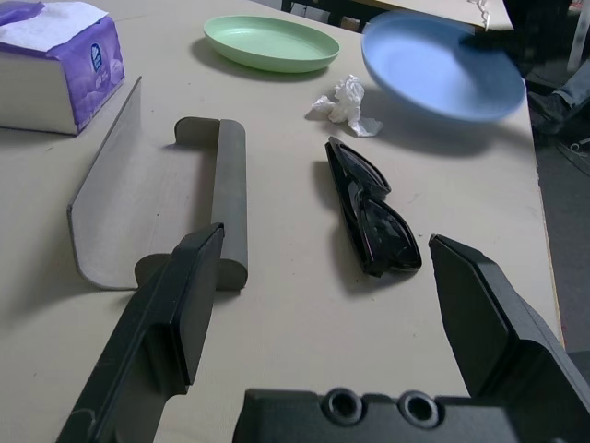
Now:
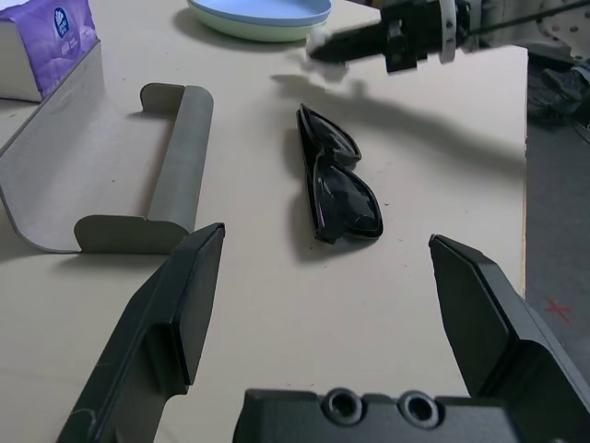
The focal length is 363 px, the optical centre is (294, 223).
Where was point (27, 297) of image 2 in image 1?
[91, 338]
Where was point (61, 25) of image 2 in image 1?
[96, 60]
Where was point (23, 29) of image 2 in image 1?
[66, 67]
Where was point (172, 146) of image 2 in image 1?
[218, 181]
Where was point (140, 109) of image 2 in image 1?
[173, 141]
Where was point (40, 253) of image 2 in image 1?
[98, 290]
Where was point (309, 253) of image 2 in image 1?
[355, 286]
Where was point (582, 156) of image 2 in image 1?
[566, 175]
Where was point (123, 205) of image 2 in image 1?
[172, 240]
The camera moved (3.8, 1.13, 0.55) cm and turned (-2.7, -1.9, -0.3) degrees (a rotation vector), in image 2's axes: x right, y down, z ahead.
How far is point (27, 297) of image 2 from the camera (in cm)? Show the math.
Match in image 1: (91, 338)
Lens distortion: small
Corrected for the turn = (91, 338) rotated by (2.7, 1.9, 0.3) degrees = (109, 317)
Disparity in x = 109 - 27 = 82 px
Pixels from centre = 109 - 294 = -185 px
Depth = (focal length * move right - pixels from centre * move ahead) / disparity = (363 * 3.8 - (-185) * 0.55) / 82 = (1379.4 - (-101.75)) / 82 = 1481.15 / 82 = 18.1 cm
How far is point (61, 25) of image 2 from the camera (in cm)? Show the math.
Match in image 1: (96, 60)
Lens distortion: small
Corrected for the turn = (96, 60) rotated by (2.7, 1.9, 0.3) degrees = (108, 41)
Disparity in x = 108 - 61 = 47 px
Pixels from centre = 108 - 294 = -186 px
Depth = (focal length * move right - pixels from centre * move ahead) / disparity = (363 * 3.8 - (-186) * 0.55) / 47 = (1379.4 - (-102.3)) / 47 = 1481.7 / 47 = 31.5 cm
